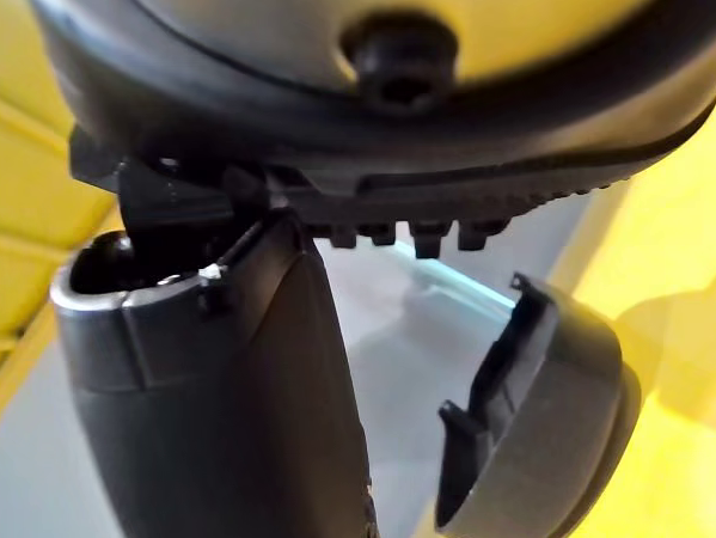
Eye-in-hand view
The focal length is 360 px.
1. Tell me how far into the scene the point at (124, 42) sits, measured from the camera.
4.8cm
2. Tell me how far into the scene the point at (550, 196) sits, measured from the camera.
7.5cm
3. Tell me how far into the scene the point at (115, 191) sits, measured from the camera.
7.1cm
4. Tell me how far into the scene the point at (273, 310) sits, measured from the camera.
6.2cm
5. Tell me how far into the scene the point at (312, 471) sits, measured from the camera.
7.2cm
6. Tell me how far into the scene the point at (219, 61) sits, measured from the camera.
4.9cm
